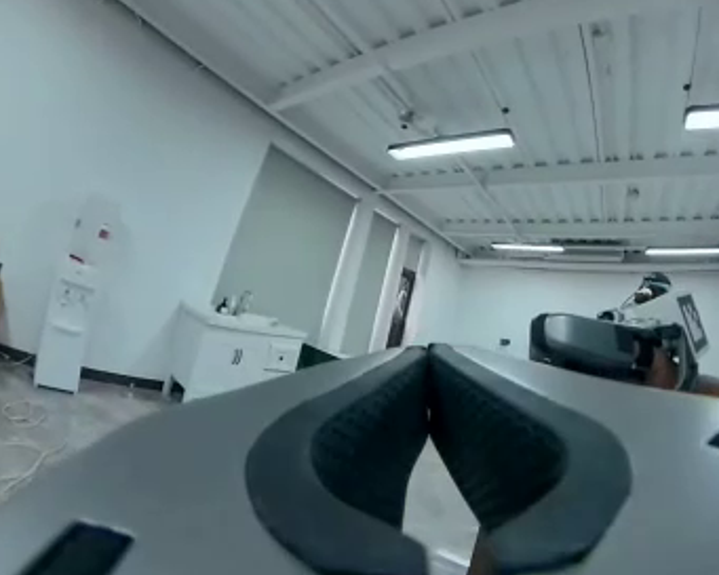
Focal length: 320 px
Is the spot at (591, 253) set back farther from the camera than the spot at (540, 119)?
yes
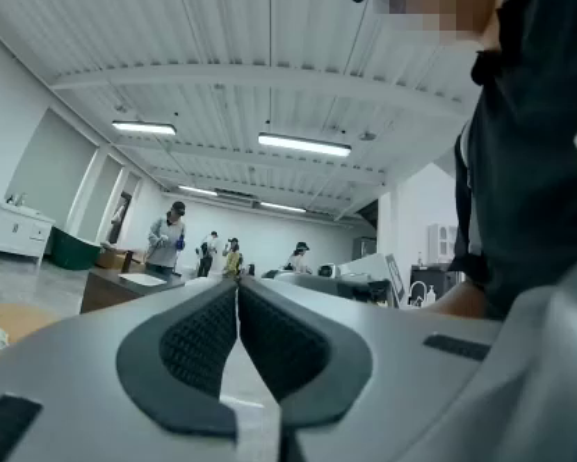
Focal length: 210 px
Is the spot at (374, 88) set back farther from the camera than the spot at (198, 185)?
no
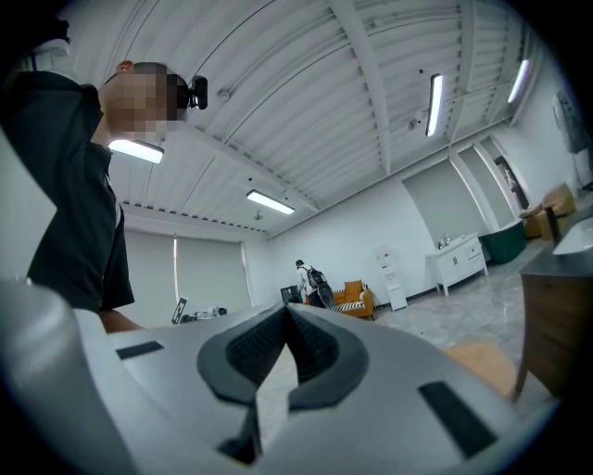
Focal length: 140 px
Is the spot at (195, 196) set back farther from the camera than the spot at (290, 256)?
no
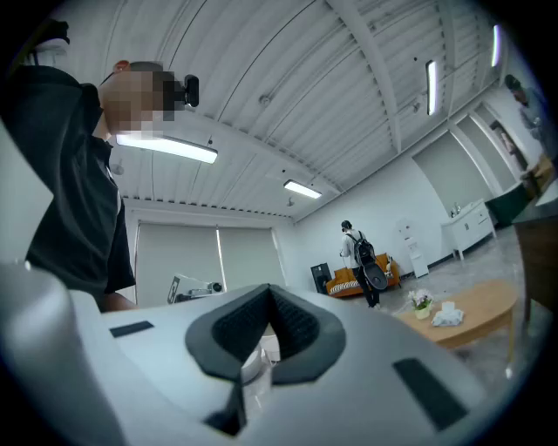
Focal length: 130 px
Is the spot at (249, 153) set back farther from the camera than the spot at (360, 194)?
no
